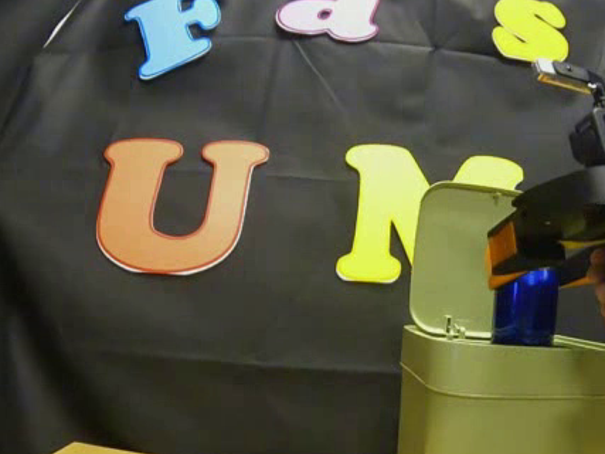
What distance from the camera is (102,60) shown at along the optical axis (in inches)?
36.14

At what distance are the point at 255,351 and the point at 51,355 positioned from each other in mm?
403

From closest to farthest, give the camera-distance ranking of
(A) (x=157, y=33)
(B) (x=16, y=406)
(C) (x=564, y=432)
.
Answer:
(C) (x=564, y=432)
(B) (x=16, y=406)
(A) (x=157, y=33)

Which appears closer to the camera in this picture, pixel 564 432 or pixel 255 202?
pixel 564 432

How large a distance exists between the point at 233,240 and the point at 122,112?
409 mm

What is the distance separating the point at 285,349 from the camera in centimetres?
75.8

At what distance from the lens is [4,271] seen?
764 mm

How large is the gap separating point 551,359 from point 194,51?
96.4cm

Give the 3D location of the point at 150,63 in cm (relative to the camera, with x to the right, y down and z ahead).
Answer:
(-34.3, -43.3, 92.4)

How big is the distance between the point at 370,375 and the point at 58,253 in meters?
0.641

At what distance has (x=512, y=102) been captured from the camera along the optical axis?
0.907 m

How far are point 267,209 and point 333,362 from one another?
0.341 meters

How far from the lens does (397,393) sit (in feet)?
2.386

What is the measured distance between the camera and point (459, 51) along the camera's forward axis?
38.08 inches

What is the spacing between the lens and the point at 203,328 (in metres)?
0.766

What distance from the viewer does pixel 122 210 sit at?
2.693 ft

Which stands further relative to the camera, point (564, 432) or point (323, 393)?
point (323, 393)

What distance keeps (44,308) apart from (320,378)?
1.786 feet

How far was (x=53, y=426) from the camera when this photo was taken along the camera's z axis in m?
0.712

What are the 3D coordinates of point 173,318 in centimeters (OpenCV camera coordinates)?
(-23.2, 17.2, 76.8)

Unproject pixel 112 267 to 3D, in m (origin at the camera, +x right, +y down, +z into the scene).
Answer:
(-0.351, 0.066, 0.787)

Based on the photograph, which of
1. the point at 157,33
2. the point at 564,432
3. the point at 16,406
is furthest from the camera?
the point at 157,33

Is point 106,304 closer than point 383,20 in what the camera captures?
Yes
